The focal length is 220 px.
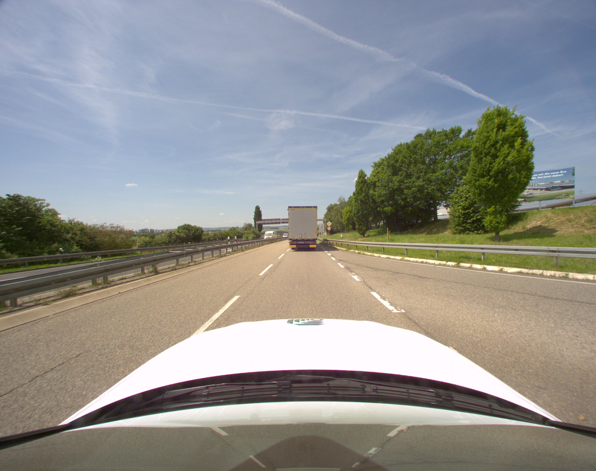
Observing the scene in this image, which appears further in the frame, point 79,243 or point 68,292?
point 79,243

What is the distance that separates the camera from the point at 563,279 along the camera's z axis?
661 cm

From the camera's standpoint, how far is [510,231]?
54.0 ft

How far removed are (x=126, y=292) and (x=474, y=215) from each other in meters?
23.0

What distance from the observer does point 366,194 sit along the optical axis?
105 ft

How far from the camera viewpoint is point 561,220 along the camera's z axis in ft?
46.0

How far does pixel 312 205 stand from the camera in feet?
62.8

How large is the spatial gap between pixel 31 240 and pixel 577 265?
33481mm

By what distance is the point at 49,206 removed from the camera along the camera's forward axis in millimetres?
31420

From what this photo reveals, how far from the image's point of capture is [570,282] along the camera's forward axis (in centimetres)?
612

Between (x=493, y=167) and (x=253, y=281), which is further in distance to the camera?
(x=493, y=167)

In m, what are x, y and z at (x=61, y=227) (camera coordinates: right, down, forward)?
(-21.96, -0.58, 20.39)

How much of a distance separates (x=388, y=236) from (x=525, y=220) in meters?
12.9

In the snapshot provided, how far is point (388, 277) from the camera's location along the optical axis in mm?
7748

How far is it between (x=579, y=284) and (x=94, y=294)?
12.5 m

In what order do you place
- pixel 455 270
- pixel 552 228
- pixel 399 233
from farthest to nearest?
1. pixel 399 233
2. pixel 552 228
3. pixel 455 270

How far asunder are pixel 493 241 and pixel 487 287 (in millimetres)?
9823

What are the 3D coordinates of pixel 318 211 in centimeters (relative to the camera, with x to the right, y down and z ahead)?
(143, -194, 1915)

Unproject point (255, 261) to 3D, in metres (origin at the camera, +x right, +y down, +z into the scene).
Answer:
(-2.66, 1.56, 12.82)

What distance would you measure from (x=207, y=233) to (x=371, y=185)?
48227 mm

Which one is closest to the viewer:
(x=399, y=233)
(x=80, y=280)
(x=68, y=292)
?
(x=68, y=292)

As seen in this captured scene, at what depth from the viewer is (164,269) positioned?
376 inches

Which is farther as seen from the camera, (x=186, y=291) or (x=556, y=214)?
(x=556, y=214)
